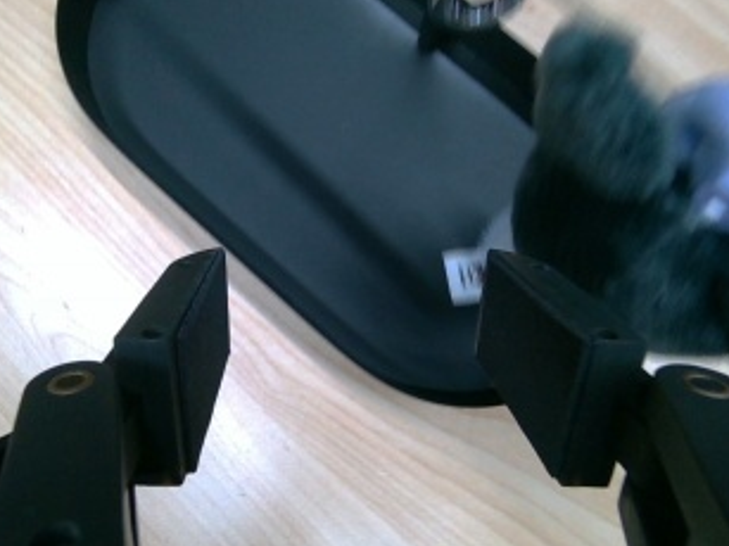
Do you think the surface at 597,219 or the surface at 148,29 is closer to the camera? surface at 597,219
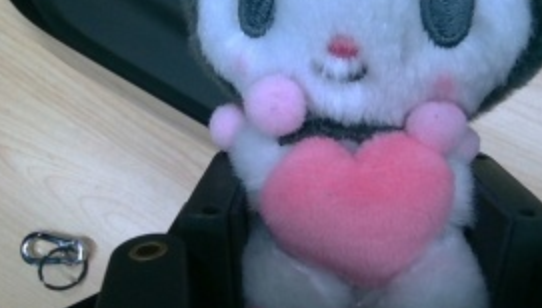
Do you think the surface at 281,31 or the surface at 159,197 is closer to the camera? surface at 281,31
